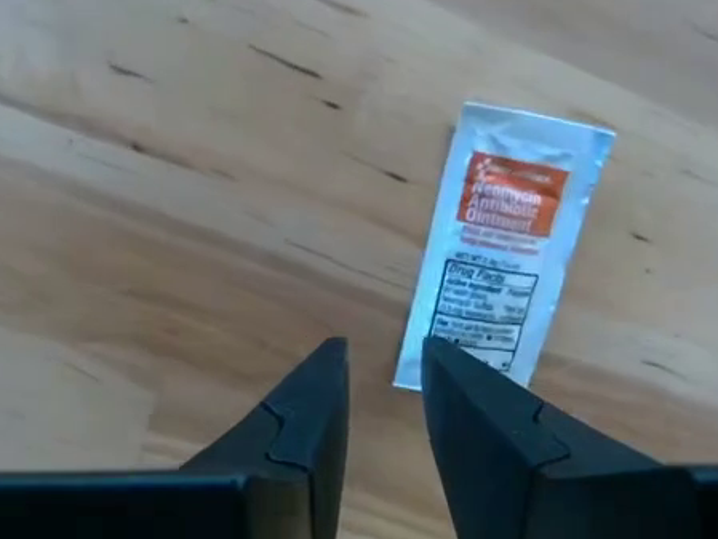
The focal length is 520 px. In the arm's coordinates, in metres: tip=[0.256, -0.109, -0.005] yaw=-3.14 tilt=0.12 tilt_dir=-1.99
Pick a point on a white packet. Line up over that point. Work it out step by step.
White packet: at (526, 157)
Going straight down, the gripper lands at: (386, 344)
Offset right in the image ≈ 0.028 m
Offset up in the image ≈ 0.041 m
Image right, in the arm's axes = (cos(yaw), sin(yaw)) = (cos(-3.14), sin(-3.14)) = (-1.000, -0.002)
Image up, in the arm's axes = (-sin(yaw), cos(yaw)) = (0.002, -1.000)
Move = offset right × image right + offset up × image up = 0.028 × (-1.000, -0.002) + 0.041 × (0.002, -1.000) = (-0.028, -0.041) m
Goal = tip + move = (0.256, -0.109) + (-0.028, -0.041) = (0.228, -0.150) m
Length of the move = √((-0.028)² + (-0.041)²) = 0.050 m
Already lined up (within 0.02 m)? 0.050 ≥ 0.02, so no
